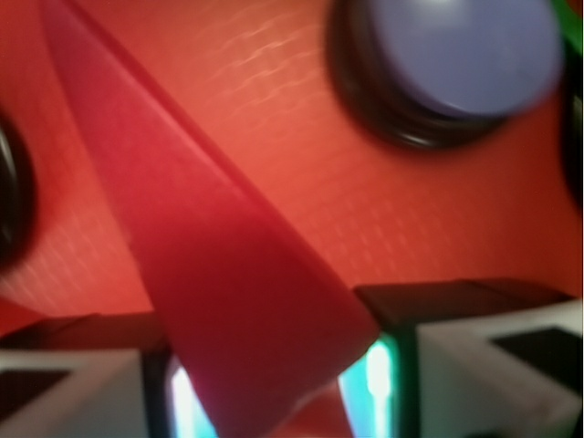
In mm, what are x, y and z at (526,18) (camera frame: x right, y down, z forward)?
(81, -67, 85)

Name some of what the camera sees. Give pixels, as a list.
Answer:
- small matte red wedge-shaped block (236, 301)

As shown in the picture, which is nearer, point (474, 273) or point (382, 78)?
point (382, 78)

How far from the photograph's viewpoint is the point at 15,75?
0.115 metres

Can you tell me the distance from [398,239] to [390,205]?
0.050 feet

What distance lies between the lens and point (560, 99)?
0.400 feet

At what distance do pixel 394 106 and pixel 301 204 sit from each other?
0.051 metres

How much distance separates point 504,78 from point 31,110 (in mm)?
178

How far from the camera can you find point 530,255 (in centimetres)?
13.2

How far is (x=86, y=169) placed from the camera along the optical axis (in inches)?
4.79

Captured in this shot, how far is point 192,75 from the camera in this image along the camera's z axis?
0.386ft

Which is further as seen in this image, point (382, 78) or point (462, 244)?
point (462, 244)

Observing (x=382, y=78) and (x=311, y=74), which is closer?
(x=382, y=78)

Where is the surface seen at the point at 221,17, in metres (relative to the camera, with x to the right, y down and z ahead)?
(-0.022, -0.081, 0.115)

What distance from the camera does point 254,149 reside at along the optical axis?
122 mm

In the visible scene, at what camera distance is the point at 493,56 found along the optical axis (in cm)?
8.7

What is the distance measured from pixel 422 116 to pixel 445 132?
1.6 cm

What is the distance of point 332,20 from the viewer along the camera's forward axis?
0.110 metres
